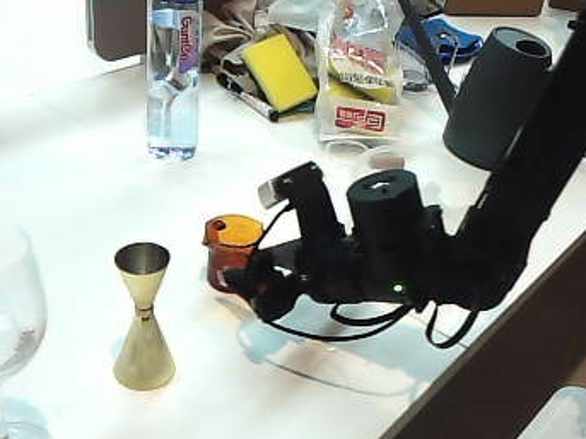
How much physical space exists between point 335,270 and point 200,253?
0.695 feet

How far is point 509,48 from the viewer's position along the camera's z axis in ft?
3.25

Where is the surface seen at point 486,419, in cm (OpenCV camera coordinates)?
(37.8, 39.3, 149.1)

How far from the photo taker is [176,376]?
70.0 centimetres

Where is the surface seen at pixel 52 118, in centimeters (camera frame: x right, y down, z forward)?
(-31.5, -13.3, 106.1)

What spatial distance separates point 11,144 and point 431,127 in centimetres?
58.1

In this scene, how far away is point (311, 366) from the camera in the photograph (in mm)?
725

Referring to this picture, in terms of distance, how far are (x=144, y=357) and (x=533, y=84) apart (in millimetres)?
621

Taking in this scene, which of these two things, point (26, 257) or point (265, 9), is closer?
point (26, 257)

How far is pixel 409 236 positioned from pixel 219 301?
9.49 inches

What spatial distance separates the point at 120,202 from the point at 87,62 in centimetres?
38.7

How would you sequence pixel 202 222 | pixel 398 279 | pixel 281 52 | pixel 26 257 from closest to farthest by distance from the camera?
1. pixel 26 257
2. pixel 398 279
3. pixel 202 222
4. pixel 281 52

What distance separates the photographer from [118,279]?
31.65 inches

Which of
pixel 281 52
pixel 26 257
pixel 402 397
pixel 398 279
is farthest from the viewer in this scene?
pixel 281 52

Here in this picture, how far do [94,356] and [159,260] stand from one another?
0.432 feet

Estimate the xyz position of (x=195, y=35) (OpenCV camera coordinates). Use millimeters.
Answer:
(-113, -216, 924)

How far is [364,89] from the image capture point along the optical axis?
3.539 ft

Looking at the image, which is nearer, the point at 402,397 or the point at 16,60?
the point at 402,397

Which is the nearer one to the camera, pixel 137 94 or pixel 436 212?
pixel 436 212

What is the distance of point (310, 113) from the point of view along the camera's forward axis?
3.809 ft

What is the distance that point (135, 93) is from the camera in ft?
3.78

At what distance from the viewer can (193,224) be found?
895 mm

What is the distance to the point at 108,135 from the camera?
103.8 cm
